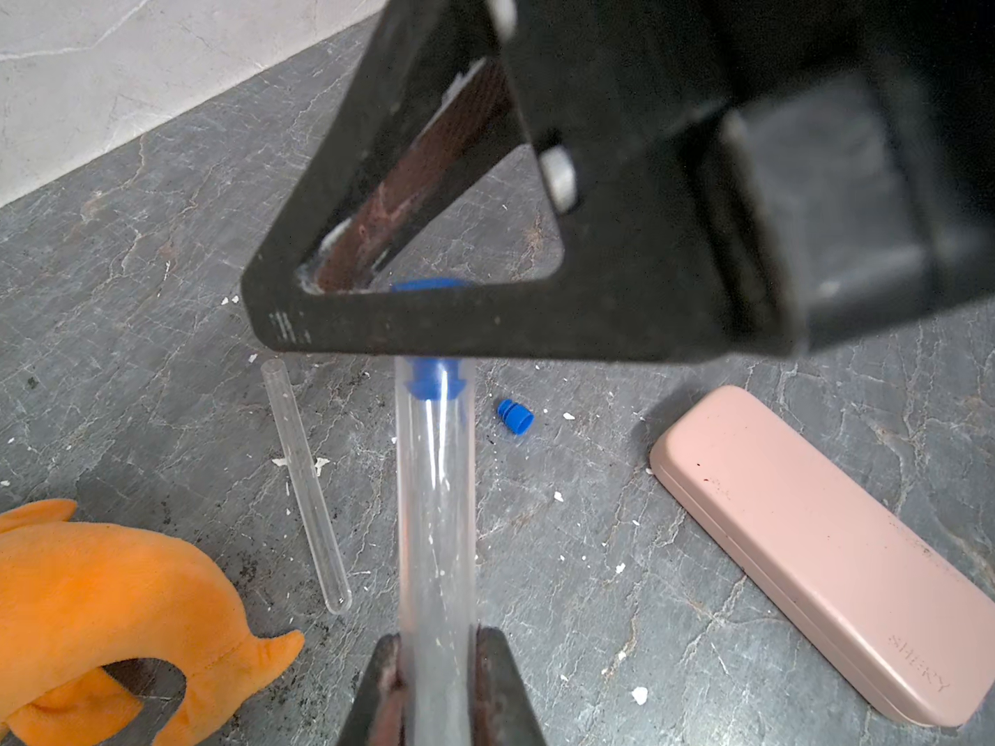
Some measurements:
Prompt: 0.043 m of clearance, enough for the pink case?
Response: no

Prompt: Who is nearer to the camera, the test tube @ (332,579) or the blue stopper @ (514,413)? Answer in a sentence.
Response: In this photo, of the test tube @ (332,579) and the blue stopper @ (514,413), the one closer to the camera is the test tube.

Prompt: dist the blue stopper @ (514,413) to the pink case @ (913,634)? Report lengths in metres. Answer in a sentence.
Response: Measured in 3D, the distance from the blue stopper @ (514,413) to the pink case @ (913,634) is 0.208 m.

